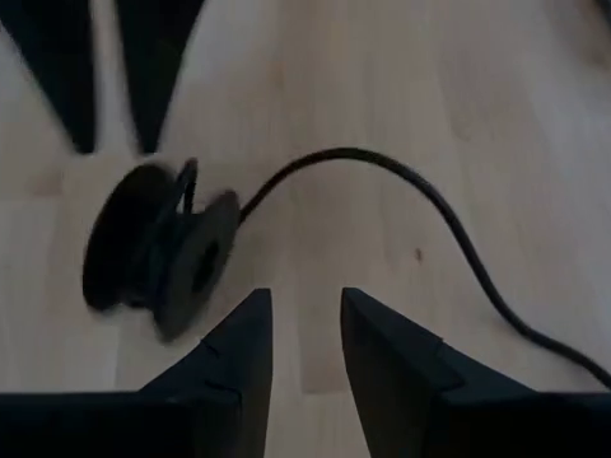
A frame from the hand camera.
Is the point at <15, 374> nearer than 17 inches to the camera or not? Format: JSON
Answer:
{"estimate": true}
Is the small black reel at <158, 248> nearer than 9 inches to the camera or not? Format: JSON
Answer:
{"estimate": true}
Is the point at <577, 379> nearer than 20 inches to the camera or not? Format: JSON
Answer:
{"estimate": true}
